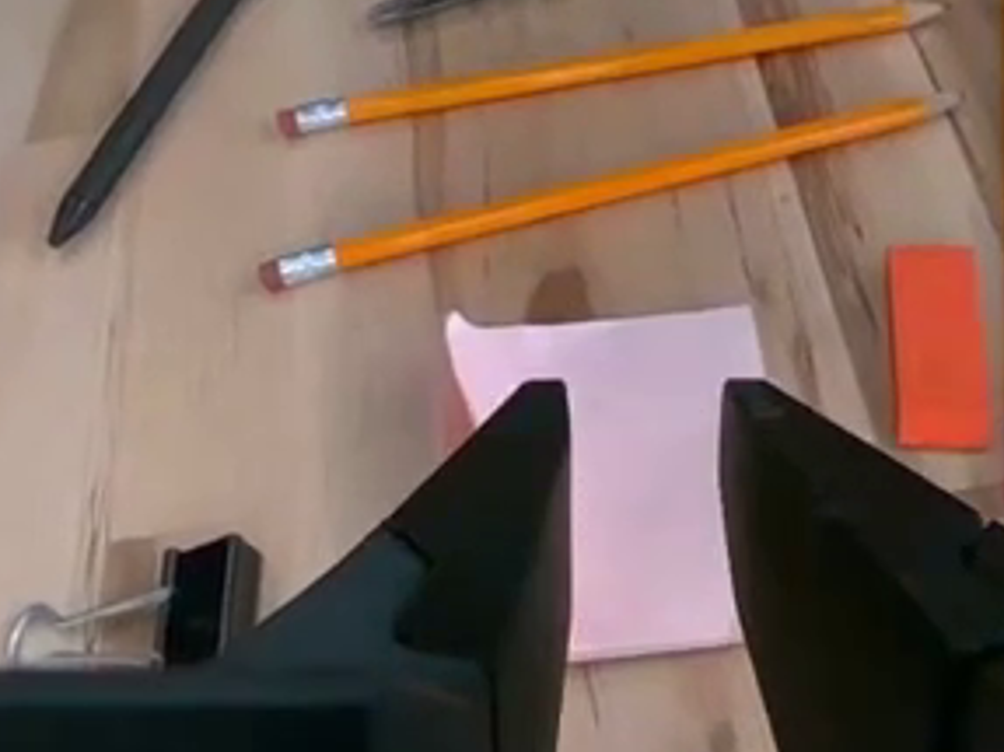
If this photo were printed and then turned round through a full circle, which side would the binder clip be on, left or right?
left

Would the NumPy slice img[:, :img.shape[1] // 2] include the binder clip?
yes

